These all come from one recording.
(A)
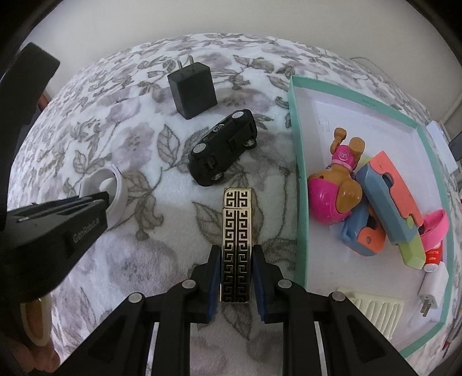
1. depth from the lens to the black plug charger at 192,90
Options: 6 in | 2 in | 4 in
6 in
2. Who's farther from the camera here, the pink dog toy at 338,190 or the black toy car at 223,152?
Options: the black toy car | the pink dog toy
the black toy car
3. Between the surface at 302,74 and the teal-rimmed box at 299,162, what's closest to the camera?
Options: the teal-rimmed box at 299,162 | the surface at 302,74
the teal-rimmed box at 299,162
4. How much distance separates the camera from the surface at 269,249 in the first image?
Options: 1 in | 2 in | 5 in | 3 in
5 in
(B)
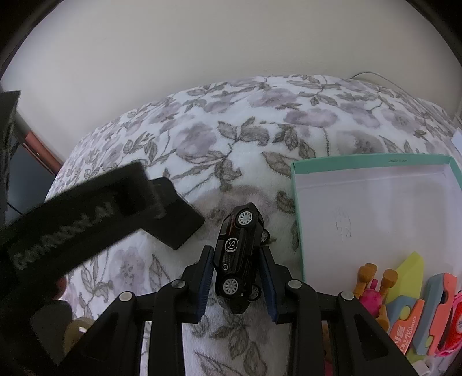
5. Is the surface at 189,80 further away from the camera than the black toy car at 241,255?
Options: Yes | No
Yes
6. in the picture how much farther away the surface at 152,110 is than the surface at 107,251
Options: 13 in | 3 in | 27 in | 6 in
6 in
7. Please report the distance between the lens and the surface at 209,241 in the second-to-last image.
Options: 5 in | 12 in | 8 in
5 in
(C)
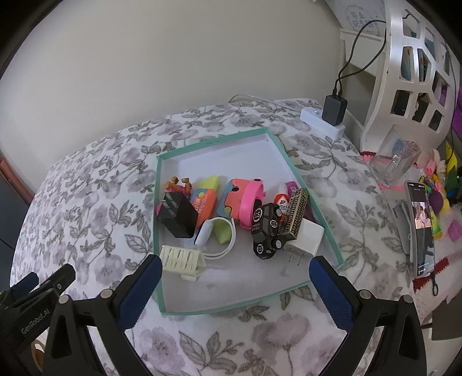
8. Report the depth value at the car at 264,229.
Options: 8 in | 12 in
8 in
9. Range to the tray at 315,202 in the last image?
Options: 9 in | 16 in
9 in
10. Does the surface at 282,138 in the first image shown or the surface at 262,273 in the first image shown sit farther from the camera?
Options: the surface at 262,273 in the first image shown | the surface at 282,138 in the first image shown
the surface at 282,138 in the first image shown
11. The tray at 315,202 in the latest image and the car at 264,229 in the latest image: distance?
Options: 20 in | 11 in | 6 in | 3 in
3 in
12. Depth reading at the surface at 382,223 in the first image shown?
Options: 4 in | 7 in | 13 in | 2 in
4 in
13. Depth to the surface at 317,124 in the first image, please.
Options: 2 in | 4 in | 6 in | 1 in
6 in
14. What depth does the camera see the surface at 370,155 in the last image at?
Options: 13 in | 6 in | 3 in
13 in
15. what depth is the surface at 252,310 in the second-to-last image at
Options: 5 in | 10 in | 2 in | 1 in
5 in
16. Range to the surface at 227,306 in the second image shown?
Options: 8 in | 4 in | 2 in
4 in
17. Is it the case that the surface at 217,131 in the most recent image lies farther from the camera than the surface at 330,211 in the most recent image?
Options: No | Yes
Yes
